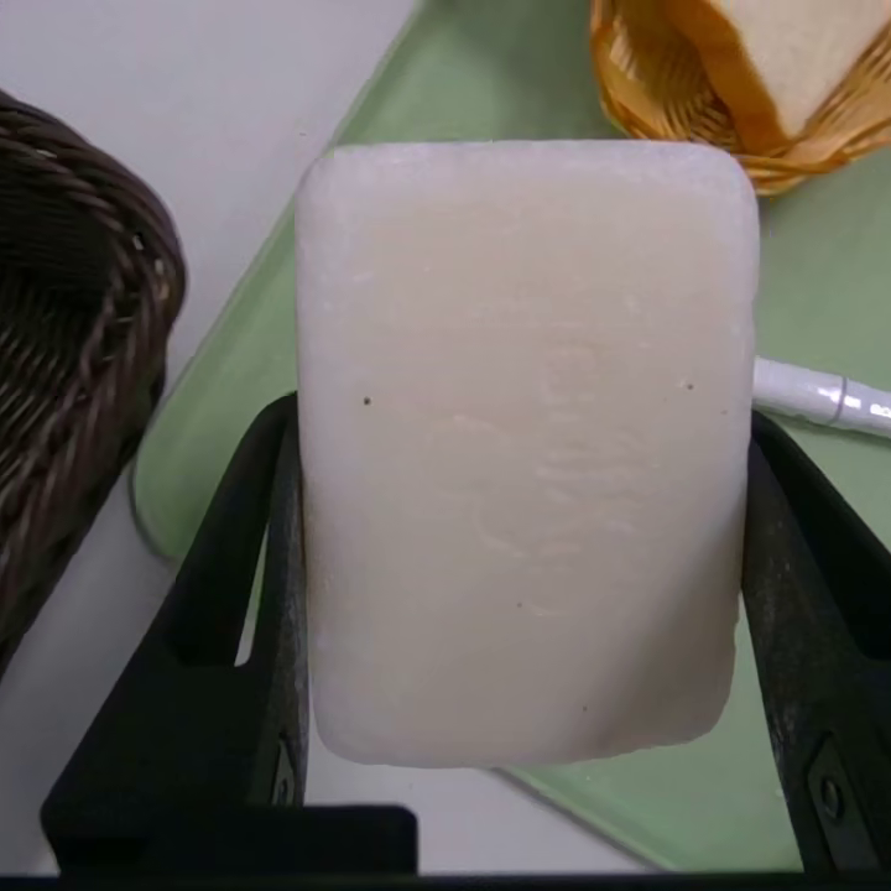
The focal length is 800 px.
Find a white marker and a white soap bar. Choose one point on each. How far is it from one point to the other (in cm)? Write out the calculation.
White marker: pixel (818, 397), depth ≈ 26.3 cm
White soap bar: pixel (527, 270), depth ≈ 10.7 cm
Difference in the image plane ≈ 11.1 cm
Depth difference = 26.3 − 10.7 = 15.6 cm
Total distance = √(difference in the image plane² + depth difference²) = √(11.1² + 15.6²) = 19.1 cm
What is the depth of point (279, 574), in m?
0.096
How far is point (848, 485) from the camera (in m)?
0.273
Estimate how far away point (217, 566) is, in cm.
9.6
